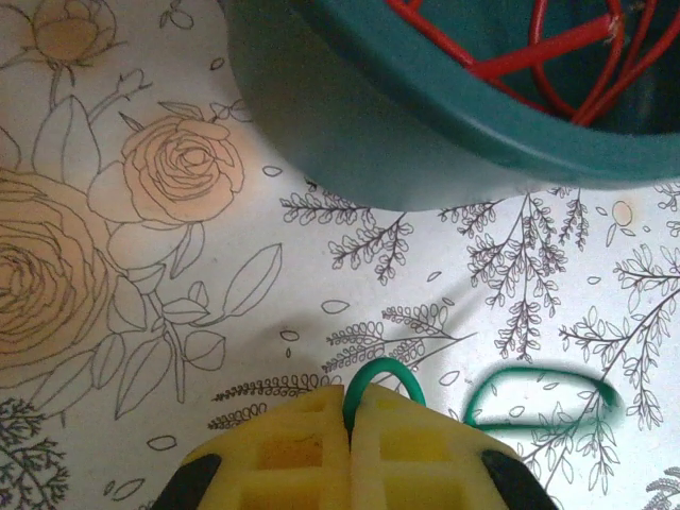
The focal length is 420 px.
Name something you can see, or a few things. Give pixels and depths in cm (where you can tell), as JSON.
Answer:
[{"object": "teal tray", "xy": [351, 150], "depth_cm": 6.6}, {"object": "green cable", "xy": [390, 368]}]

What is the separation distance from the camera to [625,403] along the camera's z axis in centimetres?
12.7

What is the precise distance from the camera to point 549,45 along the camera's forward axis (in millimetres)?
70

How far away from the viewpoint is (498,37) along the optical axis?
0.128 m

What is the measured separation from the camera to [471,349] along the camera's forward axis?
11.3cm

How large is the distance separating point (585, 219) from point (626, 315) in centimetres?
3.4

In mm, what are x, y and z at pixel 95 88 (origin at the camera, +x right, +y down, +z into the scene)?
(-56, -38, 92)

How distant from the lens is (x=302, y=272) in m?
0.101

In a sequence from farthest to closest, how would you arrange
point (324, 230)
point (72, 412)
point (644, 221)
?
point (644, 221) → point (324, 230) → point (72, 412)

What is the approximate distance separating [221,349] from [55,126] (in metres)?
0.060

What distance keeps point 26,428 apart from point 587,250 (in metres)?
0.153

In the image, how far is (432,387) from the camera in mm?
107

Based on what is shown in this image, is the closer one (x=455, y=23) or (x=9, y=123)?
(x=9, y=123)

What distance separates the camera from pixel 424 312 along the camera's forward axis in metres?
0.110

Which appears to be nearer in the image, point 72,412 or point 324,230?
point 72,412

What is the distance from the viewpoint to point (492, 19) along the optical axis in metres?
0.128

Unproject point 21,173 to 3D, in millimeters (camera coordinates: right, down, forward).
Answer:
(-67, -17, 85)

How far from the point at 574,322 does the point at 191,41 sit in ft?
0.434
